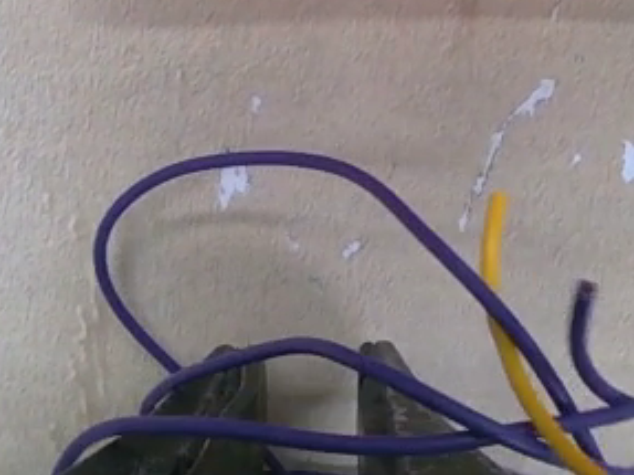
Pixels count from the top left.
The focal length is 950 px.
Prompt: How far is the spot at x=146, y=442 away from the spot at x=149, y=133? (in millimetres) A rough figure will do. Tell me briefly.
Response: approx 62 millimetres

Prompt: depth of the spot at x=370, y=62
(in millimetres) A rough figure will do. Tell me briefly.
Response: The camera is 155 millimetres from the spot at x=370, y=62.

Prompt: In three-dimensional space, how far apart are the spot at x=131, y=32 and the spot at x=597, y=321? (in millimetres) A rough figure will do. Tell me briefly.
Response: It's about 94 millimetres.

Prompt: Please verify whether the lens is less than 260 millimetres from the spot at x=261, y=191. True or false?
Response: True.

Prompt: What's the depth of the spot at x=131, y=32 in this frame? (in millimetres) A rough figure will do. Tell me briefly.
Response: Around 147 millimetres.

Prompt: camera to the spot at x=149, y=133 distance pls
(in millimetres) A rough figure will do. Tell me briefly.
Response: Roughly 149 millimetres from the viewpoint.

